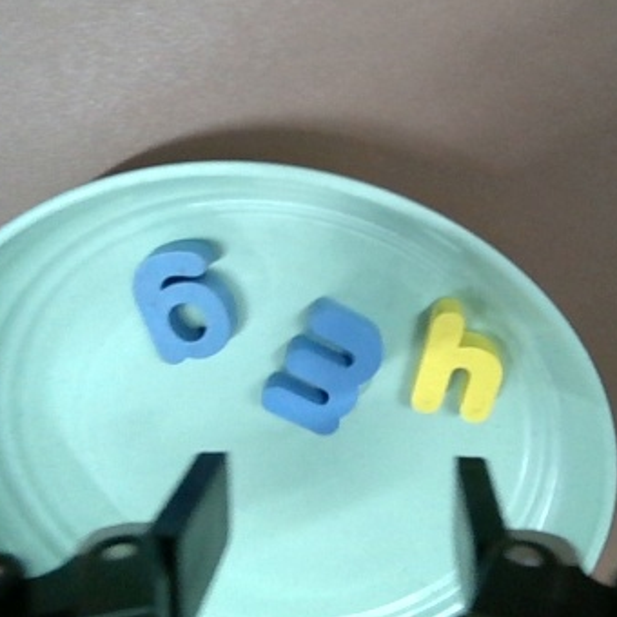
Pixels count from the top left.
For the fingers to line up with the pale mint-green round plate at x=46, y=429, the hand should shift 9.4 cm left.
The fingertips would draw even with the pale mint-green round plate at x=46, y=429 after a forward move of 5.2 cm.
